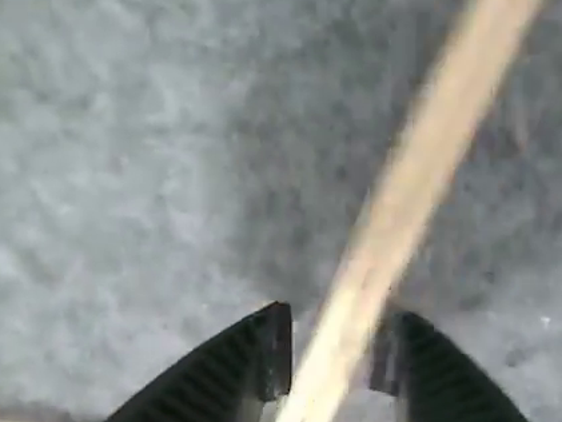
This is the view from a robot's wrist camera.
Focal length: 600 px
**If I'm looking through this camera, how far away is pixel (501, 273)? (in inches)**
Pixel (501, 273) sits about 4.6 inches away.

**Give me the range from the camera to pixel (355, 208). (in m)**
0.119 metres from the camera.

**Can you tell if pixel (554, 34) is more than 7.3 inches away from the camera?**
No.

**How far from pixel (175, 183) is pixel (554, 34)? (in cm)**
7.7 centimetres or so.

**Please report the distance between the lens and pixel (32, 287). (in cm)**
Around 13.7 centimetres.

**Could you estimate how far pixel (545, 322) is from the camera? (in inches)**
Approximately 4.6 inches.

